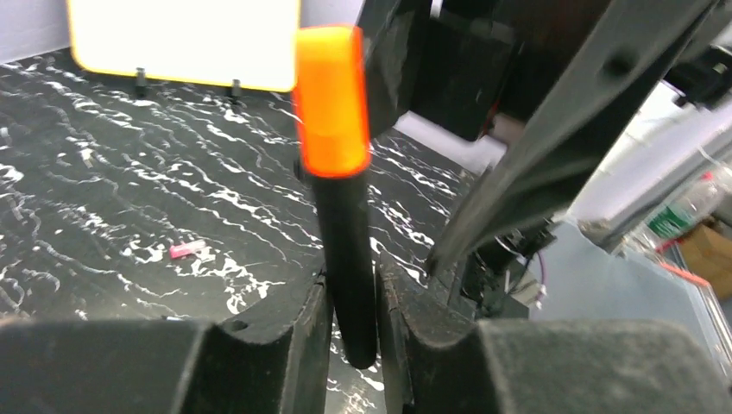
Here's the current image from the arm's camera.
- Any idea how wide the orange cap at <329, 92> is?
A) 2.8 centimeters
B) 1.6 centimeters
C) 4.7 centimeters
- B
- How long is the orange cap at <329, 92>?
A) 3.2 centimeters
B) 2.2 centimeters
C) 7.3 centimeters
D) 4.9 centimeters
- A
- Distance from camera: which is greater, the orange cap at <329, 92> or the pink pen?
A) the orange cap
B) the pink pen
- B
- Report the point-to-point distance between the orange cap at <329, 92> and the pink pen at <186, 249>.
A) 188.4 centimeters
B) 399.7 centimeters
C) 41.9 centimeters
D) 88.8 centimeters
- C
